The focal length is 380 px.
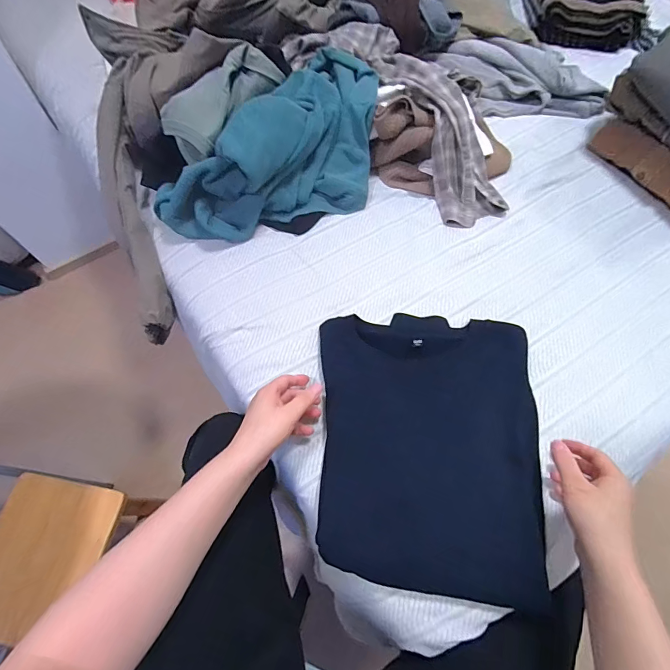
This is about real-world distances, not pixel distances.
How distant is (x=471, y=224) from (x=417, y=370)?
1.058ft

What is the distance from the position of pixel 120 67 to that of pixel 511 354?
0.827 m

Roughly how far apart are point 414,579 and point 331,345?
312 millimetres

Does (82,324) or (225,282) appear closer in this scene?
(225,282)

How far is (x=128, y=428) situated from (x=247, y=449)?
91.1cm

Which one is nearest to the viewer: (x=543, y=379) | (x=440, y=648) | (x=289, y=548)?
(x=440, y=648)

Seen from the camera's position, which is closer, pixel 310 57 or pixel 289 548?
pixel 310 57

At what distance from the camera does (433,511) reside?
0.465 meters

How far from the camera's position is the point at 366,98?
0.663 m

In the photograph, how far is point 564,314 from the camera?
612 millimetres

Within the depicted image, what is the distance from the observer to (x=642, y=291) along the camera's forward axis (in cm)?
62.9

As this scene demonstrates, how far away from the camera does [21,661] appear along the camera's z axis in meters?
0.280

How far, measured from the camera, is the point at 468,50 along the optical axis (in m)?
0.884

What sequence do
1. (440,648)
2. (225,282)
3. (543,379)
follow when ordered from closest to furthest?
(440,648) < (543,379) < (225,282)

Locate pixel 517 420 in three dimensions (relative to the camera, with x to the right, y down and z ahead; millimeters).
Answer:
(236, 110, 493)

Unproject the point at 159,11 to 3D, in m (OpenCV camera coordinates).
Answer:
(-0.367, -0.678, 0.802)

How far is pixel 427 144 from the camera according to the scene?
66.7 centimetres

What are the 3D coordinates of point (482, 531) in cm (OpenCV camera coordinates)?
(17.3, 23.1, 44.9)

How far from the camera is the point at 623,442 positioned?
522mm

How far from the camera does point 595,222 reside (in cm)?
69.9

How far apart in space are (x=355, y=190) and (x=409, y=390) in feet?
1.275

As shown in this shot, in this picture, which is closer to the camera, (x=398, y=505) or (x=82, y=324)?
(x=398, y=505)

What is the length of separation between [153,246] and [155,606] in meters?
0.576
